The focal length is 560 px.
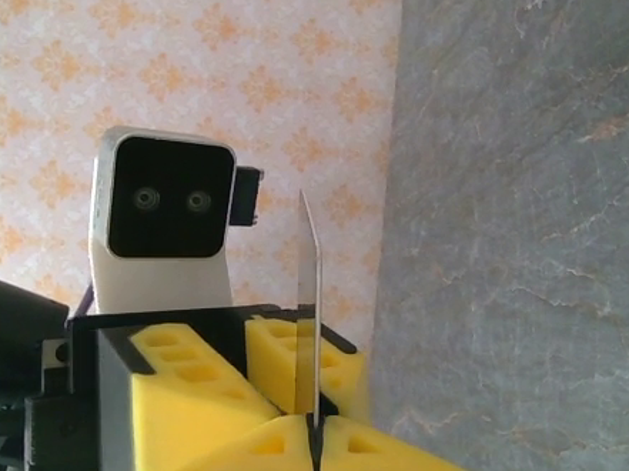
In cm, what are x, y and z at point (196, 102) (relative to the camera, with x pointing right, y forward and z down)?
(-15.0, 70.7, -16.9)

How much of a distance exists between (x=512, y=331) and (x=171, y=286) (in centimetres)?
27.8

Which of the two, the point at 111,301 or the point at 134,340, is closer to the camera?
the point at 134,340

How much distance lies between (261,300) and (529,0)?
49.1 centimetres

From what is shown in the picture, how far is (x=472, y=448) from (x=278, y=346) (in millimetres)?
340

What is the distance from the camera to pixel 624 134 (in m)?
0.297

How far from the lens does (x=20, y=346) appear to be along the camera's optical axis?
0.227 m

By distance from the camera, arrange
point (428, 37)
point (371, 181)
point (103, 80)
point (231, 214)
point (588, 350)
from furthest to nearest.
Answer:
point (371, 181)
point (103, 80)
point (428, 37)
point (588, 350)
point (231, 214)

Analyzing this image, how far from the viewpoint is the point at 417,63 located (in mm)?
606

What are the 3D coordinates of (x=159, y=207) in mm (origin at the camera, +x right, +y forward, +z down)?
(-53, 190, -9)

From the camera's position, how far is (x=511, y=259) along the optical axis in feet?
1.314

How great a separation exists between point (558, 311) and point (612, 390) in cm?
6.1

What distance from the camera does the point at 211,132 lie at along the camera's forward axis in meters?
0.714

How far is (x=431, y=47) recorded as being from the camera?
1.861 feet

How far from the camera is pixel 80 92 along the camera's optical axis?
2.232ft

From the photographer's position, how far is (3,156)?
2.201 ft

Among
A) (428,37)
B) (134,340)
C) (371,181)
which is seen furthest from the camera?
(371,181)

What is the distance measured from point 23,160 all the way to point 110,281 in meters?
0.574

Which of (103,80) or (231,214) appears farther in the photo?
(103,80)

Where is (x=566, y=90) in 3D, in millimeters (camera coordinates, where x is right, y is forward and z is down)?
(159, 348, -91)

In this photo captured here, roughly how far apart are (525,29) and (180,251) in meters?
0.322

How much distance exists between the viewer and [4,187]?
67.5 cm
